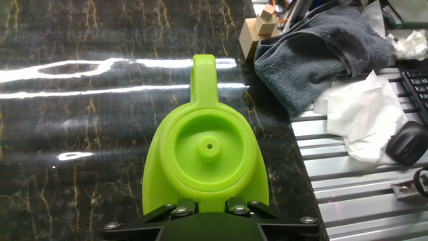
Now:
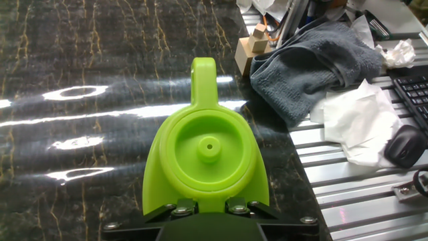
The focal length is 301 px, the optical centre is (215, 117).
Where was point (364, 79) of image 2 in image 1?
[372, 71]
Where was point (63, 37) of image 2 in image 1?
[56, 6]
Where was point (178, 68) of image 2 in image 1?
[178, 47]
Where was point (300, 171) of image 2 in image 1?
[300, 163]
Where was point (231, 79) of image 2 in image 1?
[233, 63]
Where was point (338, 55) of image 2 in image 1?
[348, 44]
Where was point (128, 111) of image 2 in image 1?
[124, 92]
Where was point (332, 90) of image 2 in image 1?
[338, 80]
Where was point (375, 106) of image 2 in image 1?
[381, 100]
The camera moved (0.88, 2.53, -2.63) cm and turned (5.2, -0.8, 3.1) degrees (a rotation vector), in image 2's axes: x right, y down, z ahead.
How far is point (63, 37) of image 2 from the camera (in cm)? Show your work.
Match in image 1: (56, 6)
Lens distortion: small
Without the rotation = (56, 6) rotated by (-5.2, 0.8, -3.1) degrees = (61, 45)
Disparity in y = 45 - 37 = 8 px, too small to triangulate
Estimated depth ≈ 68.0 cm
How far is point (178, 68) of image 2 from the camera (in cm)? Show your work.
Match in image 1: (178, 47)
Lens distortion: small
Without the rotation = (178, 47) rotated by (-5.2, 0.8, -3.1) degrees = (180, 77)
Disparity in y = 77 - 68 = 9 px, too small to triangulate
Estimated depth ≈ 67.2 cm
